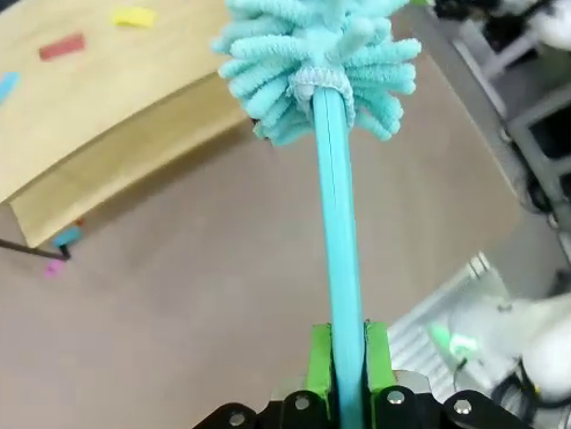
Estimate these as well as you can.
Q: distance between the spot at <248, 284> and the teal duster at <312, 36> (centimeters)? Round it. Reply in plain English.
Estimated: 59 cm.
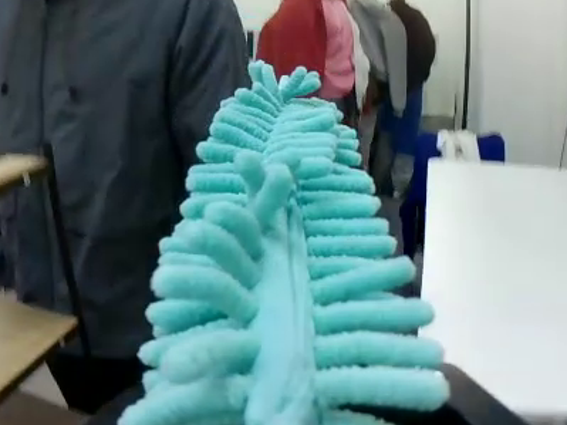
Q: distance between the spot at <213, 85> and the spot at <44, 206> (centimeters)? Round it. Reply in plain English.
Estimated: 29 cm.
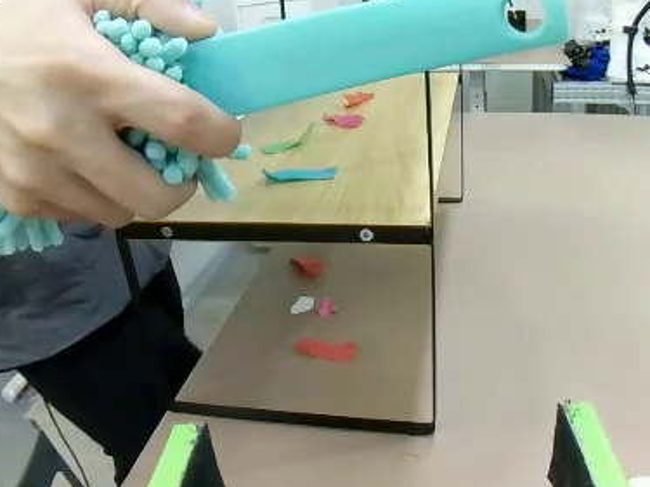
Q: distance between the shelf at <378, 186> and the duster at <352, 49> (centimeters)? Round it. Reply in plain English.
Estimated: 20 cm.
